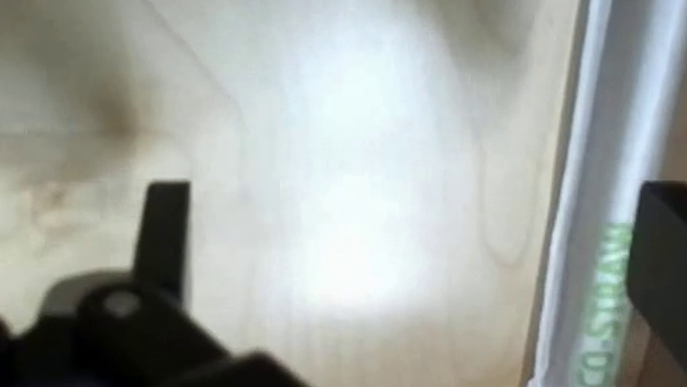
quick check: the spot at pixel 125,329 or the spot at pixel 426,123 closer to cam? Reply in plain English.
Answer: The spot at pixel 125,329 is closest.
quick check: the spot at pixel 495,312 or the wrapped straw at 639,28 closer to cam? Reply in plain English.
Answer: The wrapped straw at 639,28 is closest.
what is distance of the spot at pixel 345,215 to the camera
I need it in m. Reply in plain English.
Answer: About 0.190 m from the camera.
Where along the depth axis is the spot at pixel 224,233, counting from the camera in m? Reply in plain English.
Answer: It's about 0.183 m away.
The spot at pixel 613,21 — depth in m? Reply in plain English.
Answer: Its depth is about 0.177 m.
I want to know how far the spot at pixel 525,202 is from the camera. I need it in m. Reply in plain English.
Answer: Maybe 0.203 m.
